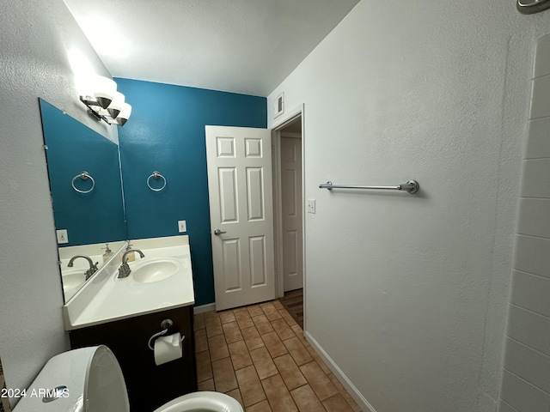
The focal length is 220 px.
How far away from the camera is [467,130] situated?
766 millimetres

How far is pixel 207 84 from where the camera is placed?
6.94ft

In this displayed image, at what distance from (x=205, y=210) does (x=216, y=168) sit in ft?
1.52

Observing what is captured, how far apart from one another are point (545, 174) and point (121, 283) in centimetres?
196

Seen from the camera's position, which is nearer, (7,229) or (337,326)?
(7,229)

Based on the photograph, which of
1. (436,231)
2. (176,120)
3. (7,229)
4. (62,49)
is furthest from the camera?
(176,120)

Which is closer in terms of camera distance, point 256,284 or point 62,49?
point 62,49

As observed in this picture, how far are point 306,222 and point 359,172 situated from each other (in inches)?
27.8

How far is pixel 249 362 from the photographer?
169 centimetres

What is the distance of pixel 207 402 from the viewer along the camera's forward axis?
0.99 meters

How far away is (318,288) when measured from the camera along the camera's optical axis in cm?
173

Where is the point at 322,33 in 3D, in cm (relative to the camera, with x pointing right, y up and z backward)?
(31, 111, -141)

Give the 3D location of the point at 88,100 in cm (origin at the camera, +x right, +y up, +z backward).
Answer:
(-112, 64, -132)

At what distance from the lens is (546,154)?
58 centimetres

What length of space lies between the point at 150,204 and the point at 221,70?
139cm

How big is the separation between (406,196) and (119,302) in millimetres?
1527

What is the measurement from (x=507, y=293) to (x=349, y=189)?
2.61 feet

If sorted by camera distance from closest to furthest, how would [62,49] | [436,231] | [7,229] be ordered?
[7,229] → [436,231] → [62,49]

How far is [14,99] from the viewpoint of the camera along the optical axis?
0.74 m

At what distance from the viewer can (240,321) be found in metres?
2.21

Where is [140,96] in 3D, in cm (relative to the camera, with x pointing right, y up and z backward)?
(-124, 101, -202)

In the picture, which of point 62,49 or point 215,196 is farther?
point 215,196

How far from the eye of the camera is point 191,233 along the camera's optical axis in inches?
90.2
